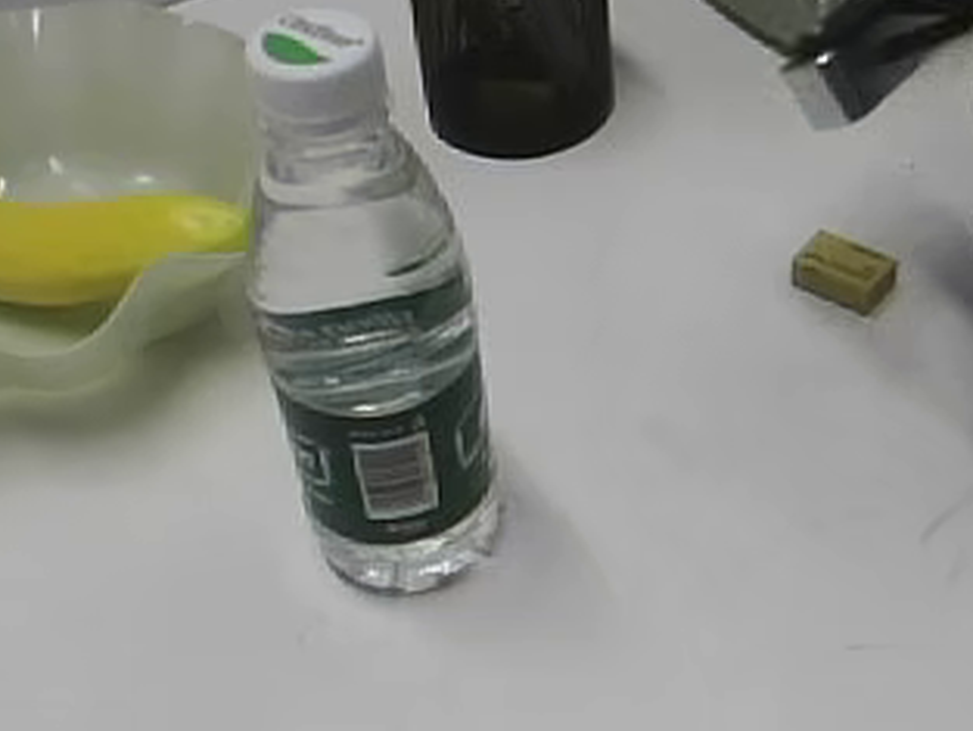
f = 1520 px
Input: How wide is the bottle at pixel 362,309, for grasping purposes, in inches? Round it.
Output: ~2 inches
